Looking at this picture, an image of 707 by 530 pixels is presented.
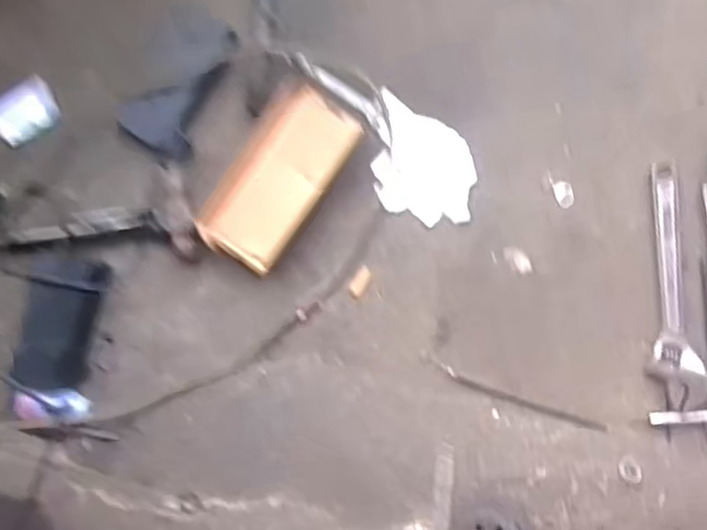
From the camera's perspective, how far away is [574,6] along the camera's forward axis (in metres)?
0.862

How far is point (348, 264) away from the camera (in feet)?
3.007

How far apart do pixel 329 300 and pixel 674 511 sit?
46.7 cm

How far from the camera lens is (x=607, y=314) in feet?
2.786

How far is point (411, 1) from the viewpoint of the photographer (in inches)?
34.91

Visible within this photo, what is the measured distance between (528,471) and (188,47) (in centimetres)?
66.1

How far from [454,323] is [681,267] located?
27.0cm

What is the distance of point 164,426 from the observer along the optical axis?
92.5 centimetres

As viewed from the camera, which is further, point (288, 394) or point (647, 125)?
point (288, 394)

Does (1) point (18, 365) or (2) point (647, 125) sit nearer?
(2) point (647, 125)

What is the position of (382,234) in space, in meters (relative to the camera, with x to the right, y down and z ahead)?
(0.035, -0.037, 0.906)

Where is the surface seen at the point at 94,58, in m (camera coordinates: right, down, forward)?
(-0.332, -0.266, 0.971)

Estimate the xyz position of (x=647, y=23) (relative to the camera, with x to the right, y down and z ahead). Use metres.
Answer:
(0.345, -0.283, 0.851)

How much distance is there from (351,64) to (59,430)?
0.581m

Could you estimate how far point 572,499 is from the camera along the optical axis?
825 millimetres

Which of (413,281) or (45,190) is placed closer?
(413,281)

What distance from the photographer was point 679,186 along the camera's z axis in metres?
0.827

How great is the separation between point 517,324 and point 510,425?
11.8 cm

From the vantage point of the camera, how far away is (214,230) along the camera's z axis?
91.2 centimetres

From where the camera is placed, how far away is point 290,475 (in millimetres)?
916

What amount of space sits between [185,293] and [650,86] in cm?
61.3
